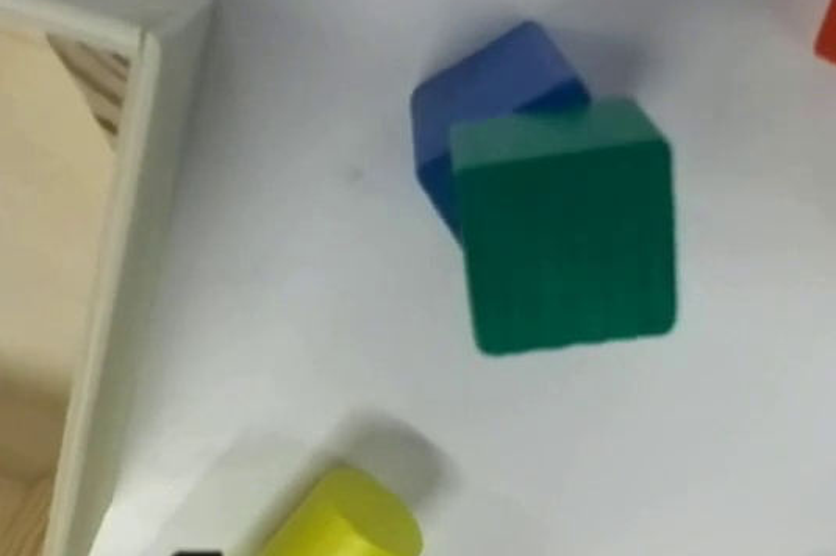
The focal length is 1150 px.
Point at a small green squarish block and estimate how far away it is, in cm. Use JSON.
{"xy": [566, 175], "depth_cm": 15.7}
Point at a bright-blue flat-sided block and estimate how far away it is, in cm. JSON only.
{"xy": [518, 77], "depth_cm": 19.5}
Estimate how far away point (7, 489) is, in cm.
28.6
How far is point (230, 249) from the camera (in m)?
0.26
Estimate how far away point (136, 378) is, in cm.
27.2
